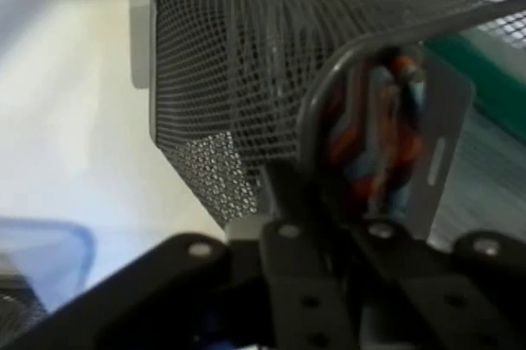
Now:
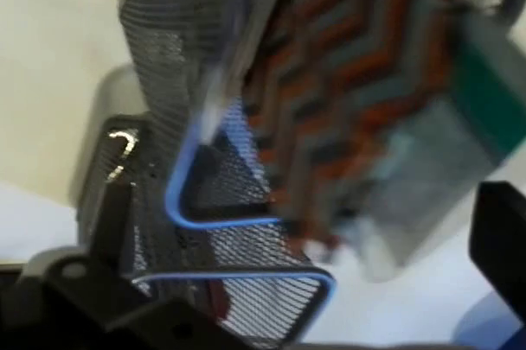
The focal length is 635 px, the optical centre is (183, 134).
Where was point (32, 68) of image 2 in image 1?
out of view
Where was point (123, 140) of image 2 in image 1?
out of view
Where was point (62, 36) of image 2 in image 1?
out of view
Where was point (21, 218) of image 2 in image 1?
out of view
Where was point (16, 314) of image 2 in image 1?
on the gripper
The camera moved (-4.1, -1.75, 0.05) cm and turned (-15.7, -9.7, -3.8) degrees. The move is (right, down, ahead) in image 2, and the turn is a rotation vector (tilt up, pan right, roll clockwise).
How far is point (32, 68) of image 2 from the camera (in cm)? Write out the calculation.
Match in image 1: out of view, so can't triangulate
Estimated depth: about 28.1 cm
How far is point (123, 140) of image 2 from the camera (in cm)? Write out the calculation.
Match in image 1: out of view, so can't triangulate
Estimated depth: about 30.3 cm
